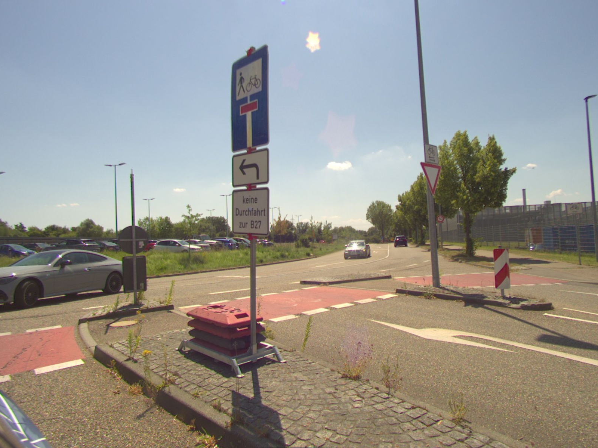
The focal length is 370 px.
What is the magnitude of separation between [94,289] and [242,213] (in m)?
9.69

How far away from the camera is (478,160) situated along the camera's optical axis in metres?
21.6

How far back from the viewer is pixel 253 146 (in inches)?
147

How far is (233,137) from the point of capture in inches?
150

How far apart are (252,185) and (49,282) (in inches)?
356

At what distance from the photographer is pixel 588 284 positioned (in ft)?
34.8

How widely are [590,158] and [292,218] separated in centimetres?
1957

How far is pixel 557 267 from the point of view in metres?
15.0

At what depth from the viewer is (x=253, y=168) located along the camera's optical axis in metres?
3.47

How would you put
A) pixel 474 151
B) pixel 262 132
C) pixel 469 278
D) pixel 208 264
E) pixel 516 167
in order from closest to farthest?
1. pixel 262 132
2. pixel 469 278
3. pixel 516 167
4. pixel 474 151
5. pixel 208 264

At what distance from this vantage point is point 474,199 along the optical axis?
20.5 m

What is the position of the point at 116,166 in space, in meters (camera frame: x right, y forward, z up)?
(-20.99, 43.04, 6.43)

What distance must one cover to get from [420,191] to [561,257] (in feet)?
60.1

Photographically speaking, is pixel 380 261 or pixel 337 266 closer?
pixel 337 266

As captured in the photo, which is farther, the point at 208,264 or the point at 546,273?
the point at 208,264

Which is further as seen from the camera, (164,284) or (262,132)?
(164,284)

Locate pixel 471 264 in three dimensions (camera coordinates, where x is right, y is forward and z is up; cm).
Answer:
(824, 1770, -188)

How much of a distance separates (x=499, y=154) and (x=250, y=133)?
2155 cm

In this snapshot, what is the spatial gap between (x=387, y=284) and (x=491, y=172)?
13322 mm

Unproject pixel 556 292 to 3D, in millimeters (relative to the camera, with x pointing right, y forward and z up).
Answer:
(5840, 8393, -1524)

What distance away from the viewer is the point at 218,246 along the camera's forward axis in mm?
31750

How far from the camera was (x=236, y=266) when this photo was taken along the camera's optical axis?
25677 millimetres

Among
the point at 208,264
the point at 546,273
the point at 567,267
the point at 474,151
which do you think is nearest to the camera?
the point at 546,273
